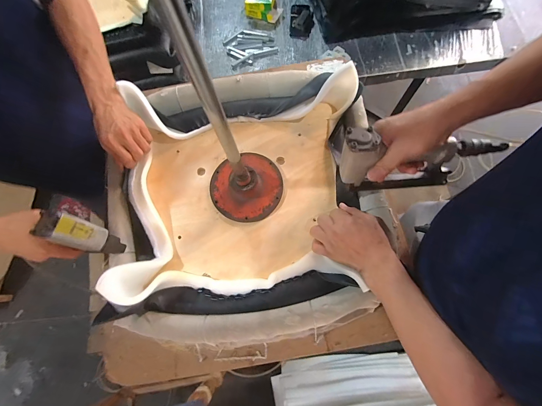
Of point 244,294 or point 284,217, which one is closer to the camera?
point 244,294

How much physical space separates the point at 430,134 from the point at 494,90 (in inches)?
3.16

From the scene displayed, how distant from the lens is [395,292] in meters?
0.39

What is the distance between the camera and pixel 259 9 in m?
1.08

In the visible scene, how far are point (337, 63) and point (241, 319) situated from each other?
639mm

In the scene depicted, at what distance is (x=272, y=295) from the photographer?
0.47 m

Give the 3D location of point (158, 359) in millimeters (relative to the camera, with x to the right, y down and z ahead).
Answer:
(-216, 302, 504)

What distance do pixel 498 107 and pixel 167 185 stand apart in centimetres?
56.2

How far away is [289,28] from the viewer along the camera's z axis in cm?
109.2

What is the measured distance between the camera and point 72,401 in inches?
53.55

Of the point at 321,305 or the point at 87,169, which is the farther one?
the point at 87,169

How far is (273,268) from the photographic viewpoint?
0.49m

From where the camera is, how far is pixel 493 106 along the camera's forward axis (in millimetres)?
331

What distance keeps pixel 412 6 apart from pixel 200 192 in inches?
41.11

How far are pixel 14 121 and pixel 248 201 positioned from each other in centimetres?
44.4

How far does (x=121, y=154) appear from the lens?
1.617 feet

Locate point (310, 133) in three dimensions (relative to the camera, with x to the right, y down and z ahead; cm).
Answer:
(8.6, -15.4, 57.5)

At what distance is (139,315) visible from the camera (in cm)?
45.7

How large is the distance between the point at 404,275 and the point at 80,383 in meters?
1.77

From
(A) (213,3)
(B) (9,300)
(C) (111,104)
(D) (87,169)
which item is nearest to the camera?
(C) (111,104)

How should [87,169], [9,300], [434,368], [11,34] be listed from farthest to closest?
1. [9,300]
2. [87,169]
3. [11,34]
4. [434,368]

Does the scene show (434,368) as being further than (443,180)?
No

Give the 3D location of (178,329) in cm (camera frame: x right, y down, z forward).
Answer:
(-15.8, 21.7, 44.9)
